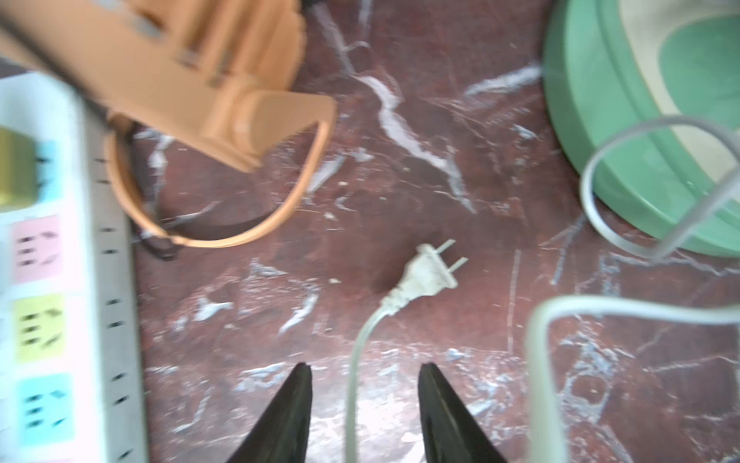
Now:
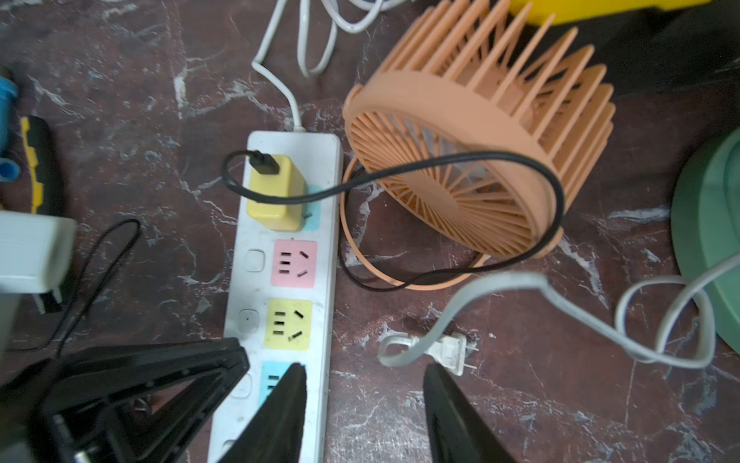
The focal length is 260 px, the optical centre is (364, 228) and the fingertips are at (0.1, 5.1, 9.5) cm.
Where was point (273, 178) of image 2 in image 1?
out of view
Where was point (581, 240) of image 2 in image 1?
[433, 133]
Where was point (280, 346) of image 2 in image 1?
[36, 357]
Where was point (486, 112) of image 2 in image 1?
out of view
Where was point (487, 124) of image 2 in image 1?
out of view
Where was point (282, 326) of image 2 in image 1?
[34, 332]
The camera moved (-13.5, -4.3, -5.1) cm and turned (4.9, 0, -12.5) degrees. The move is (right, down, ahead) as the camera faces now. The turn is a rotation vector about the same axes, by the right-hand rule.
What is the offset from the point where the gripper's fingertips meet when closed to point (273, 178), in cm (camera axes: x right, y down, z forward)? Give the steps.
Same point in image 1: out of view, so can't triangulate
Depth by eye: about 16.4 cm
Right of the camera: about -5.7 cm
Down from the camera: about -3.0 cm
From the fingertips = (right, down, depth) - fingertips = (-5.7, -3.0, 16.4) - (0.1, 5.1, 9.5) = (-5.8, -8.1, 6.9) cm
Between the fingers? no
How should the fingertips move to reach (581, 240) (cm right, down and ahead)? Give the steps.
Same point in image 1: (433, 133)
Lens distortion: small
With the camera's turn undone = (433, 133) rotated by (-4.9, 0, 12.5) degrees = (447, 174)
Parallax in x = 447 - 581 = -134 px
Pixels from centre = 447 - 364 = 83 px
Depth = (focal length * move right - pixels from centre * move ahead) / parallax = (260 * (-13.5) - 83 * (-5.1)) / (-134) = (-3510 - (-423.3)) / (-134) = -3086.7 / (-134) = 23.0 cm
Right of the camera = (x - centre x) * depth / focal length = (581 - 364) * 23.0 / 260 = 19.2 cm
Down from the camera = (y - centre y) * depth / focal length = (240 - 228) * 23.0 / 260 = 1.1 cm
From the fingertips = (right, down, depth) - fingertips = (19.2, 1.1, 23.0) - (0.1, 5.1, 9.5) = (19.1, -4.0, 13.5) cm
Between the fingers? no
